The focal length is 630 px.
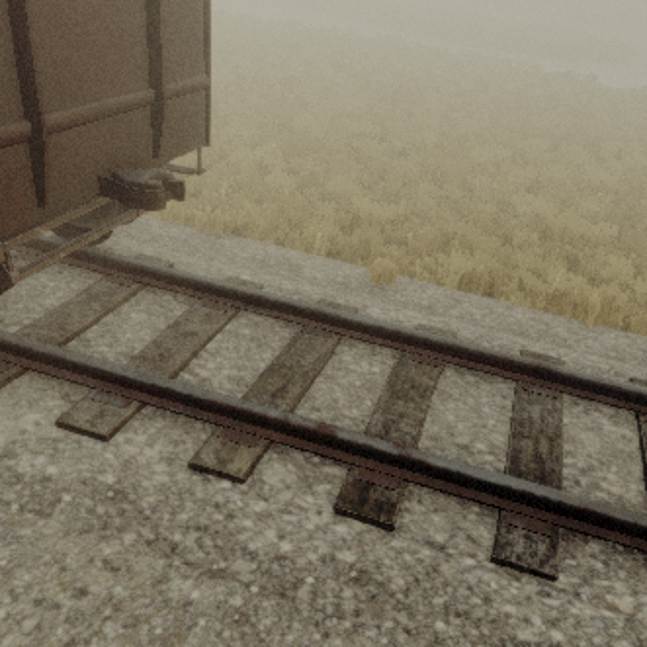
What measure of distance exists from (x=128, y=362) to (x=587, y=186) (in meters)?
9.97

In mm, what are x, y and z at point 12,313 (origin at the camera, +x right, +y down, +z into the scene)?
(-2616, -85, 5566)

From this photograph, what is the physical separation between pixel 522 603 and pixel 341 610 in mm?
1021

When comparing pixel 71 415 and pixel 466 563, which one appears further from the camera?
pixel 71 415

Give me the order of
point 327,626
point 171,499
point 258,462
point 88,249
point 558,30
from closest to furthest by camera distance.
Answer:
point 327,626
point 171,499
point 258,462
point 88,249
point 558,30

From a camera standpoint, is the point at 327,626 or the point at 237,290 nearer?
the point at 327,626

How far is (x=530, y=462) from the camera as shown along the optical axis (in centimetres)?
434

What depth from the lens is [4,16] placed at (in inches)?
152

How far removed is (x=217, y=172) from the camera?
10.2m

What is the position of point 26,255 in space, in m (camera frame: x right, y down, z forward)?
(-2.87, -0.67, 6.38)

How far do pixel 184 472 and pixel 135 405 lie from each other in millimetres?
723

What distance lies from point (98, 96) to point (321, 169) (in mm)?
6397

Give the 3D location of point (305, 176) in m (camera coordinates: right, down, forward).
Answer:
(-0.24, -2.40, 10.28)

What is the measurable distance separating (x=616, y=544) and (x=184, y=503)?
2715 millimetres

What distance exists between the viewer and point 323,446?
14.0 ft

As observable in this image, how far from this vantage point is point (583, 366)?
18.4ft

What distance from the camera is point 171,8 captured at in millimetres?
5385

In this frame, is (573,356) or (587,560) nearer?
(587,560)

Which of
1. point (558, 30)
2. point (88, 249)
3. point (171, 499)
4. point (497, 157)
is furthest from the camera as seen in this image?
point (558, 30)

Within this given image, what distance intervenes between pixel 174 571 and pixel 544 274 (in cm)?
636
